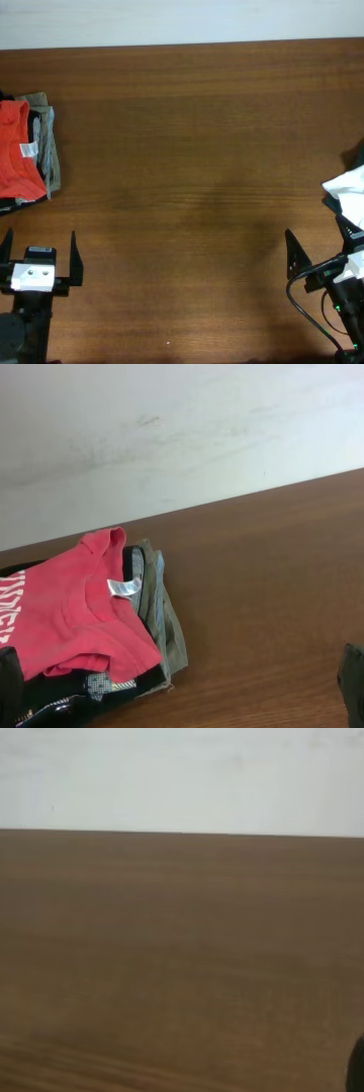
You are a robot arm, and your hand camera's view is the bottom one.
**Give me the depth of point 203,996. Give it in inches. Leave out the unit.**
14.6

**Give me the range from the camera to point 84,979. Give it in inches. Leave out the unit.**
15.4

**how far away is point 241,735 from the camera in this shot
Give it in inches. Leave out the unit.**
22.2

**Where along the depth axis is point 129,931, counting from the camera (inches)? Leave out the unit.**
17.7

